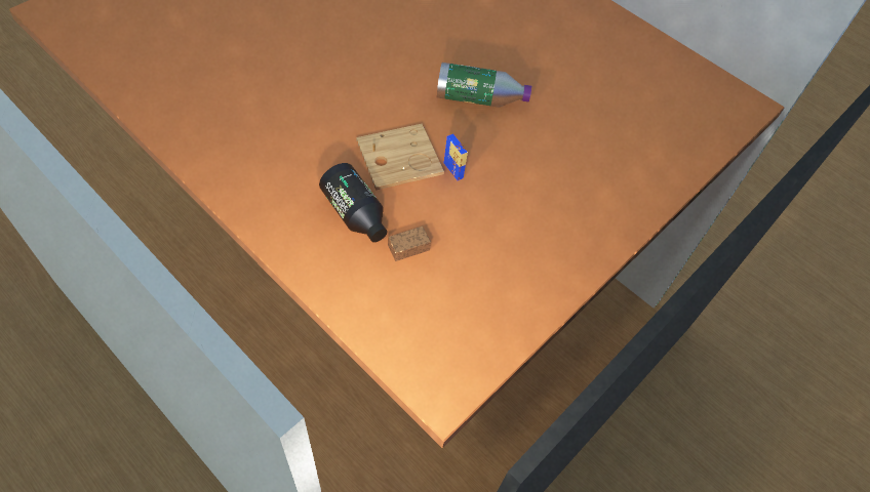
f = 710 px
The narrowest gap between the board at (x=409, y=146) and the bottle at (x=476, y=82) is 65 millimetres.
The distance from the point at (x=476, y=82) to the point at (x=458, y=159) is 182 millimetres.
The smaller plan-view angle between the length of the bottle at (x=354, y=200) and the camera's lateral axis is 56°.
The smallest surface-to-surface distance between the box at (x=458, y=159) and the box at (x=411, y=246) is 131 millimetres.
